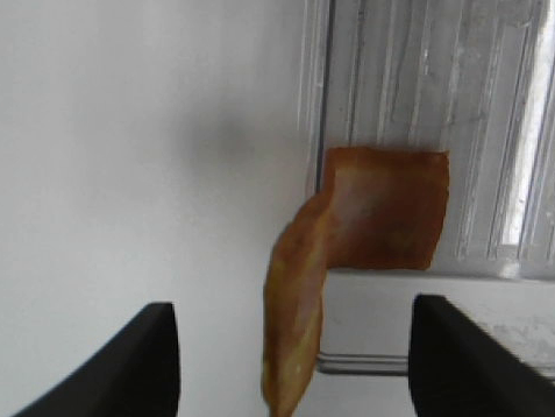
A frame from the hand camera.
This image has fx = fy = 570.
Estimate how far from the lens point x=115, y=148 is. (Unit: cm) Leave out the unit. 19.1
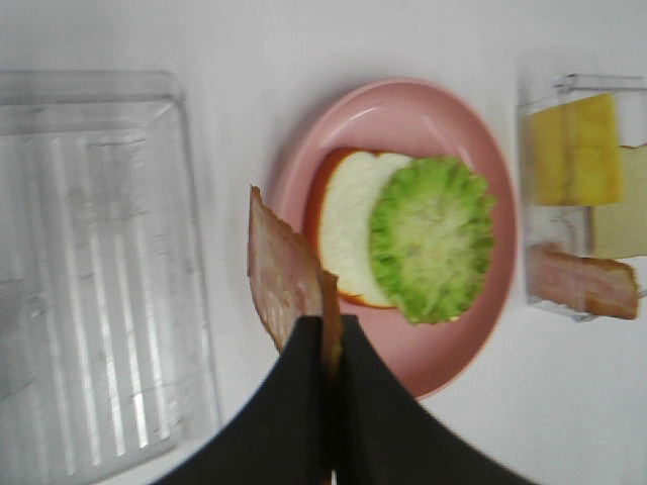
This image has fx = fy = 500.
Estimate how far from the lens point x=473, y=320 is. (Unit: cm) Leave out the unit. 37.6
